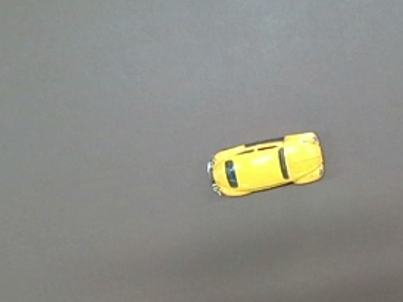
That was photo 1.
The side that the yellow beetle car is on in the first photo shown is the right.
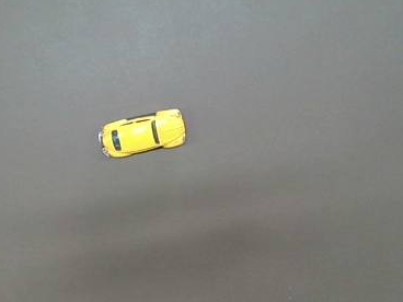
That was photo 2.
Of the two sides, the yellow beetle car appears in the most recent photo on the left.
